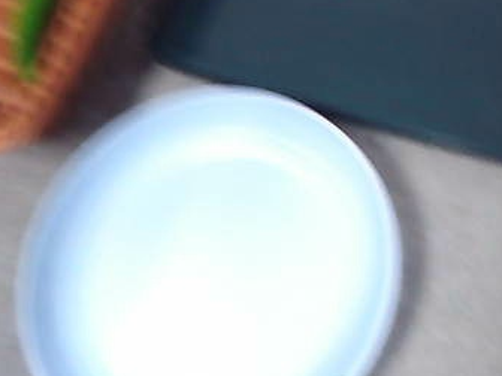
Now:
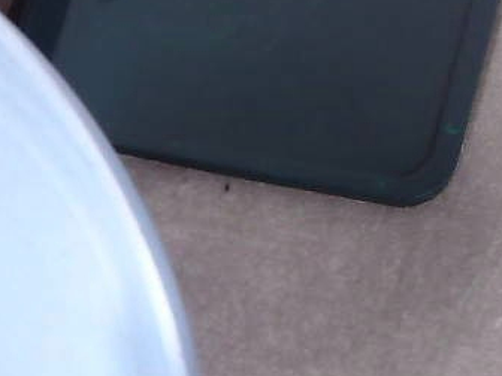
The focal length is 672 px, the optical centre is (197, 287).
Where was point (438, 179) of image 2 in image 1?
out of view
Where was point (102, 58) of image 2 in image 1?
[265, 13]
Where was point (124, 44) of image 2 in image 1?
out of view
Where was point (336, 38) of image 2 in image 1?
out of view
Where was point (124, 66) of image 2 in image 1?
[286, 21]
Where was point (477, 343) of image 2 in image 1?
out of view
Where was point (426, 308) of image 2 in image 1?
out of view
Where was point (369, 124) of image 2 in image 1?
out of view
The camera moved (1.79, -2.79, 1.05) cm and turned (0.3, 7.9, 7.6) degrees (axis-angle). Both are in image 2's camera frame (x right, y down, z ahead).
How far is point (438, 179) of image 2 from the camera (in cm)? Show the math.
In image 1: out of view, so can't triangulate
Depth by eye ≈ 32.1 cm
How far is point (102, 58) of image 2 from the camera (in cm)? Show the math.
In image 1: (265, 13)
Lens distortion: small
Corrected for the turn = (265, 13) rotated by (-0.3, -7.9, -7.6) degrees = (136, 17)
Shift in y = 17 − 58 = -41 px
Pixels from centre = 17 − 287 = -270 px
Depth = (focal length × move down − pixels from centre × move ahead) ÷ shift = (672 × (-2.79) − (-270) × 1.05) ÷ (-41) = (-1874.88 − (-283.5)) ÷ (-41) = -1591.38 ÷ (-41) = 38.8 cm
